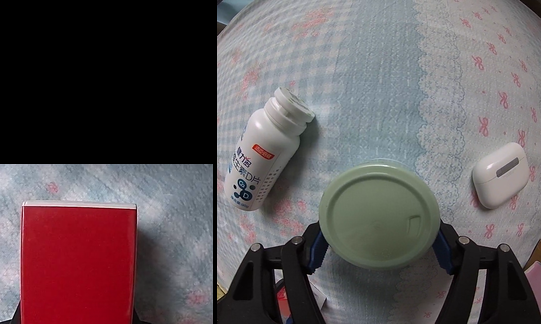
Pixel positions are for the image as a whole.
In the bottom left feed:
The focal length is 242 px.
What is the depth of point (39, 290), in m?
0.082
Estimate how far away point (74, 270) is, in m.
0.082
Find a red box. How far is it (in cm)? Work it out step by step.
Pixel: (78, 315)
Edge pixels: (20, 317), (132, 320)
Span in the image = sqrt((132 - 20)^2 + (320 - 317)^2) = 112 px
True span ≈ 4.0 cm
Distance = focal length * true span / span in the image = 242 * 4.0 / 112 = 8.6 cm
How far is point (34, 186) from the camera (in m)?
0.116
